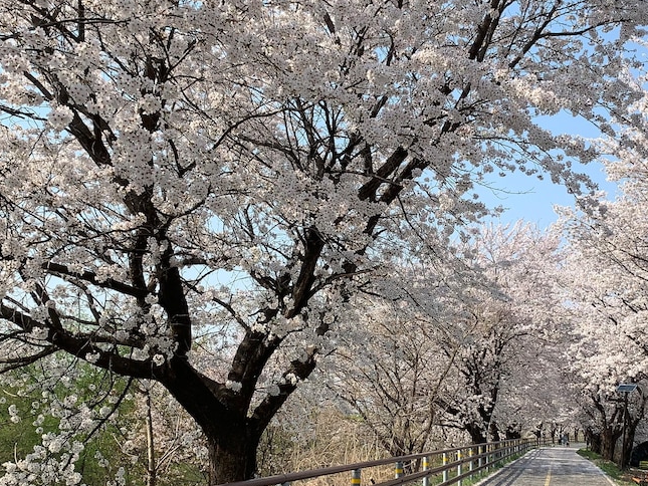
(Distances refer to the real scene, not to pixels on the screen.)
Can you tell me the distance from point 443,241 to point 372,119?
5.41 metres

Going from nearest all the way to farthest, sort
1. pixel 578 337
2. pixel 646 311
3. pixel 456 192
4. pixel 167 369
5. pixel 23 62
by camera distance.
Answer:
1. pixel 23 62
2. pixel 167 369
3. pixel 456 192
4. pixel 646 311
5. pixel 578 337

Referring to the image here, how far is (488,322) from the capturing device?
107 feet

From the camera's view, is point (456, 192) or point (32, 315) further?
point (456, 192)

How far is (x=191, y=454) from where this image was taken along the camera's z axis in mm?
18793

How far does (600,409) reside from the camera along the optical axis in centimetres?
4460

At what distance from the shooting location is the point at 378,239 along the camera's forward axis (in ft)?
42.0

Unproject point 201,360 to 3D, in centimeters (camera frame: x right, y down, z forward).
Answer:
(-218, 216, 1331)

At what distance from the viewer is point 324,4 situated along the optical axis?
862cm

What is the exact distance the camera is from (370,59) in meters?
8.78

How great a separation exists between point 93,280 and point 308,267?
2.59 m

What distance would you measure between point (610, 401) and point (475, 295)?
116 feet

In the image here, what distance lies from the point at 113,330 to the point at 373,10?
4747mm

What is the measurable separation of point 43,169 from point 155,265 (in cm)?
158

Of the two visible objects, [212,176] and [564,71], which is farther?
[564,71]

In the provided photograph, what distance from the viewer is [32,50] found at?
23.0ft

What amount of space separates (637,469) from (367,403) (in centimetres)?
3607

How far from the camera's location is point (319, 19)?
9.36 meters

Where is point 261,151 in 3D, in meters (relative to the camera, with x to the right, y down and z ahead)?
(-0.82, -1.25, 10.18)

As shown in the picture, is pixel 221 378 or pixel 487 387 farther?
pixel 487 387

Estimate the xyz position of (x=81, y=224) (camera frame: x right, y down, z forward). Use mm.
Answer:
(-2528, -177, 8055)

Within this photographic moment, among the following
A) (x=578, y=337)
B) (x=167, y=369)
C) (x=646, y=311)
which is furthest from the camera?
(x=578, y=337)

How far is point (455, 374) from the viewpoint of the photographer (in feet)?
105
